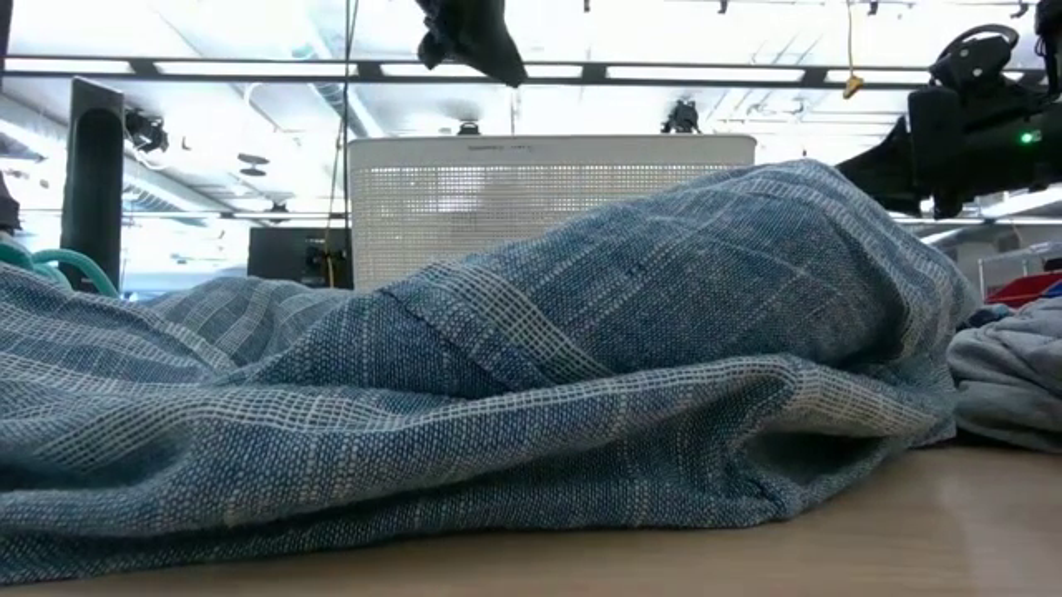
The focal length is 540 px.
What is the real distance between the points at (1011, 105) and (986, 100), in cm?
1.5
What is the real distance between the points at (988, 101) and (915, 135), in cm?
8.3
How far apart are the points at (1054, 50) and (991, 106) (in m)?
0.056
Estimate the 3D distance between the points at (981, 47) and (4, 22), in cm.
72.3
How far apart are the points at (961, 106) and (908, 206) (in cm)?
8.8
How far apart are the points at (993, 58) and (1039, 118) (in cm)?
5.2
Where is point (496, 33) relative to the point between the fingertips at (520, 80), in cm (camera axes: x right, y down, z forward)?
-2.1, -3.0, -3.4
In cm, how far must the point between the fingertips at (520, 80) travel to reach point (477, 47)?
5.8
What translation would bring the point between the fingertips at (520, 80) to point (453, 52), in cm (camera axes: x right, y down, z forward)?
-6.5, -2.3, -1.3
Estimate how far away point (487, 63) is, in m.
0.545
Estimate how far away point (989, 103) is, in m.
0.388
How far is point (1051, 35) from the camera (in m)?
0.386
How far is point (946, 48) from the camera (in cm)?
40.0
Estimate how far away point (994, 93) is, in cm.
39.1
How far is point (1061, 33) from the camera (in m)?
0.377
